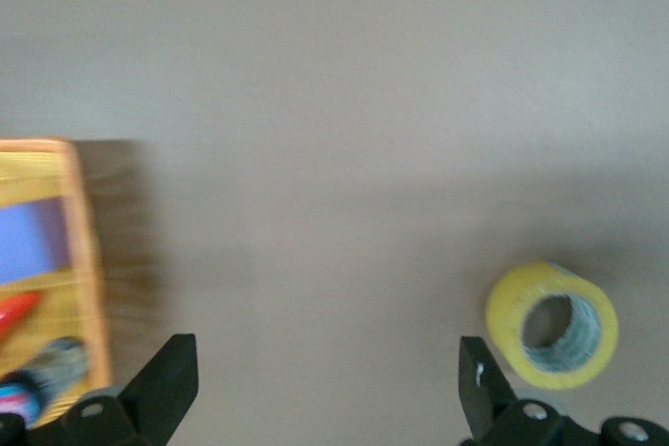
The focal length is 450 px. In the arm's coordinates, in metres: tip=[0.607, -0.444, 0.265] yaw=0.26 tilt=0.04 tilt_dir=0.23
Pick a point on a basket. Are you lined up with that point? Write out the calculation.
Basket: at (25, 171)
Spot straight below the gripper: (333, 232)
Gap right in the picture ≈ -0.274 m
Gap up in the picture ≈ 0.069 m
Picture right, in the arm's axes = (cos(yaw), sin(yaw)) = (cos(0.26), sin(0.26)) = (0.966, 0.257)
Picture up, in the arm's axes = (-sin(yaw), cos(yaw)) = (-0.257, 0.966)
Move = gap right × picture right + gap up × picture up = -0.274 × (0.966, 0.257) + 0.069 × (-0.257, 0.966) = (-0.282, -0.004) m
Goal = tip + move = (0.607, -0.444) + (-0.282, -0.004) = (0.325, -0.448) m
Length of the move = √((-0.282)² + (-0.004)²) = 0.282 m
Lined up (within 0.02 m)? 0.282 ≥ 0.02, so no
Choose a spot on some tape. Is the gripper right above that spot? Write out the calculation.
Tape: at (565, 364)
Spot straight below the gripper: (333, 232)
Gap right in the picture ≈ 0.217 m
Gap up in the picture ≈ -0.127 m
Picture right, in the arm's axes = (cos(yaw), sin(yaw)) = (cos(0.26), sin(0.26)) = (0.966, 0.257)
Picture up, in the arm's axes = (-sin(yaw), cos(yaw)) = (-0.257, 0.966)
Move = gap right × picture right + gap up × picture up = 0.217 × (0.966, 0.257) + (-0.127) × (-0.257, 0.966) = (0.242, -0.067) m
Goal = tip + move = (0.607, -0.444) + (0.242, -0.067) = (0.849, -0.511) m
Length of the move = √(0.242² + (-0.067)²) = 0.251 m
Lined up (within 0.02 m)? 0.251 ≥ 0.02, so no
